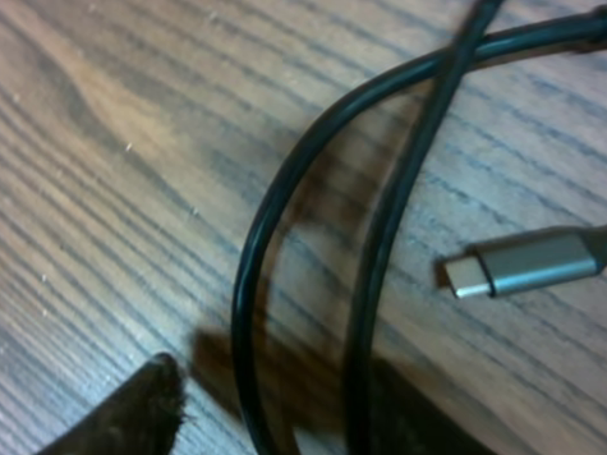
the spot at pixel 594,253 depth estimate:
9 cm
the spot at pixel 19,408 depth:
11 cm
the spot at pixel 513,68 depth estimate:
9 cm
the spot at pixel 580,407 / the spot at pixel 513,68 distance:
8 cm
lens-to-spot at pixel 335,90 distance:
10 cm
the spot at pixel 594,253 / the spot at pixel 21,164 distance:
14 cm
